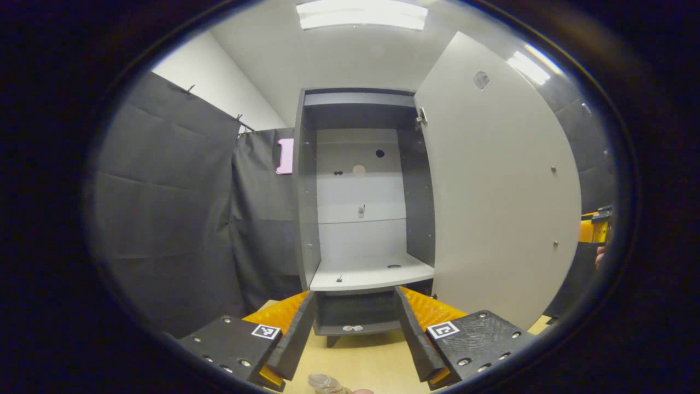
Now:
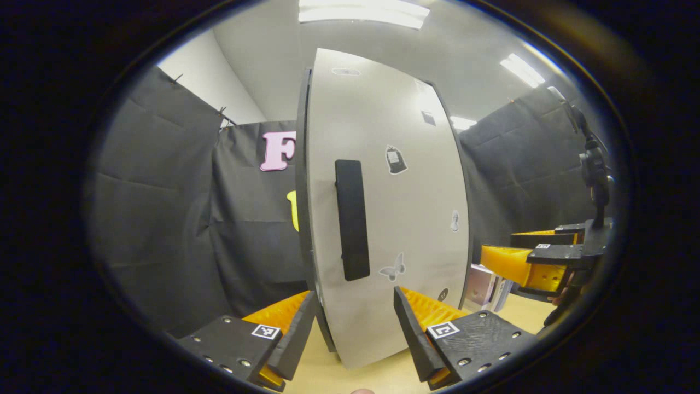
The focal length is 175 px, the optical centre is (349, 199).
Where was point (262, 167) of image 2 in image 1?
[278, 171]
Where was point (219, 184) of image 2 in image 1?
[238, 186]
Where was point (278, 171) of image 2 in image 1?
[292, 175]
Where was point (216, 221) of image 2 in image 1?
[235, 219]
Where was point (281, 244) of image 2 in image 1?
[293, 240]
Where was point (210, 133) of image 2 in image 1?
[228, 140]
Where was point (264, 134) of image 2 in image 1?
[279, 140]
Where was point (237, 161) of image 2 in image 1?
[254, 165]
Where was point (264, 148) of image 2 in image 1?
[279, 153]
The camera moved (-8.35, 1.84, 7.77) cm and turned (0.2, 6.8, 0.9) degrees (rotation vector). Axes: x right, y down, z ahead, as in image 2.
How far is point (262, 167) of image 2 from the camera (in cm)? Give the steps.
Match in image 1: (278, 171)
Lens distortion: too large to triangulate
Depth by eye ≈ 94.8 cm
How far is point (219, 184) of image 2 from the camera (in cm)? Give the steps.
Match in image 1: (238, 186)
Lens distortion: too large to triangulate
Depth by eye ≈ 81.1 cm
